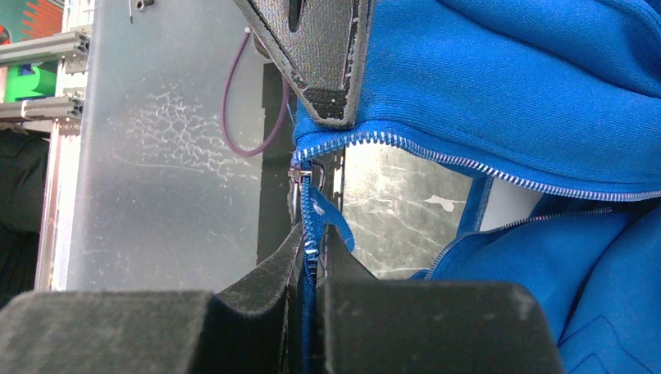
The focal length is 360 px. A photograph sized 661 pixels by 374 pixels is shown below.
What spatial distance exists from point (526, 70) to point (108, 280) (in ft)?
2.17

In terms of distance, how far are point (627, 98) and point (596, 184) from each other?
0.04m

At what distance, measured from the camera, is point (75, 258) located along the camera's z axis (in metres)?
0.62

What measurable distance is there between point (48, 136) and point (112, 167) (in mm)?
290

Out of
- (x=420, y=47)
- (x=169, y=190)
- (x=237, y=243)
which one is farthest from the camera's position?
(x=169, y=190)

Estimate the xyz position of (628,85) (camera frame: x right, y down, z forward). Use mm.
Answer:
(131, -45, 154)

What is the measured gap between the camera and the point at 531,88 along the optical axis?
0.454 feet

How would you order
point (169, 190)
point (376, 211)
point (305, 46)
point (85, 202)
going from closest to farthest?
point (305, 46)
point (376, 211)
point (169, 190)
point (85, 202)

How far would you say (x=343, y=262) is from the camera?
9.6cm

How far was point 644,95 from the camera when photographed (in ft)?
0.51

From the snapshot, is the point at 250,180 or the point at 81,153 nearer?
the point at 250,180

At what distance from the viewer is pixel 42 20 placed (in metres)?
1.08

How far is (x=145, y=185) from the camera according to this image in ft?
1.88

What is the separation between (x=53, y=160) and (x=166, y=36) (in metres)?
0.33

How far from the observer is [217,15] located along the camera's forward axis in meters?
0.55

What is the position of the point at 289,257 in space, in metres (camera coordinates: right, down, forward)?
(-0.012, 0.020, 0.100)

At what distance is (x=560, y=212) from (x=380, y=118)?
33.5cm

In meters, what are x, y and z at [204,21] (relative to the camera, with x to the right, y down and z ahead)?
(-0.199, -0.261, 0.559)

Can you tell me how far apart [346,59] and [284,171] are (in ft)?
1.24

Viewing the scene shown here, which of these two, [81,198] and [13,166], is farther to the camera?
[13,166]

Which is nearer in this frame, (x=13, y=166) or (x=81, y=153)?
(x=81, y=153)

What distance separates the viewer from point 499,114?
13.6 centimetres

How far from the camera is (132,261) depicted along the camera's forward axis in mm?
570
